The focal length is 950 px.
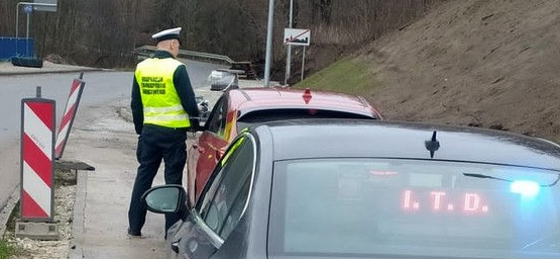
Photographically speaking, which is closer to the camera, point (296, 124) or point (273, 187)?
point (273, 187)

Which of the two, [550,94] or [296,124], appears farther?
[550,94]

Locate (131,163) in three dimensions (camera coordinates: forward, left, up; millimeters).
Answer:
(14025, 2199, -501)

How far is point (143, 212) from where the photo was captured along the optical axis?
8407 millimetres

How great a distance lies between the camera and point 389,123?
13.9ft

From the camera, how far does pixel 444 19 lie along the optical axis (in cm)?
2914

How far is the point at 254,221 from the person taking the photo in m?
3.20

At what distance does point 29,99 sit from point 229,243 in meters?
5.35

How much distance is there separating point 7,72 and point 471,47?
28563 mm

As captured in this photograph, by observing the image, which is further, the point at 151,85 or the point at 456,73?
the point at 456,73

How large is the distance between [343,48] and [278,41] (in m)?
13.5

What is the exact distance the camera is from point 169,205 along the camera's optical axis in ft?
16.0

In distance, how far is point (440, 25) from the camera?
94.6ft

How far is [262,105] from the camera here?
768 cm

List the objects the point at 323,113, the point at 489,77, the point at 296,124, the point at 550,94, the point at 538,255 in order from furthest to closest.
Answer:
the point at 489,77 → the point at 550,94 → the point at 323,113 → the point at 296,124 → the point at 538,255

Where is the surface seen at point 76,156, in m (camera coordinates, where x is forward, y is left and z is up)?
(14.33, 3.09, -0.41)

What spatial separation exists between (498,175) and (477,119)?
13.1m

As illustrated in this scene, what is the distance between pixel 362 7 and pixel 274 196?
4145 centimetres

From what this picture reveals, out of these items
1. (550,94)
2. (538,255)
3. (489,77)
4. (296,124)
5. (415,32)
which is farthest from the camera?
(415,32)

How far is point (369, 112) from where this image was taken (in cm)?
786

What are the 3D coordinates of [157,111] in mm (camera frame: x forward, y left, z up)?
(8187, 1056, 153)

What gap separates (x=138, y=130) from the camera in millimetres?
8608

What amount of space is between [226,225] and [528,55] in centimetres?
1633
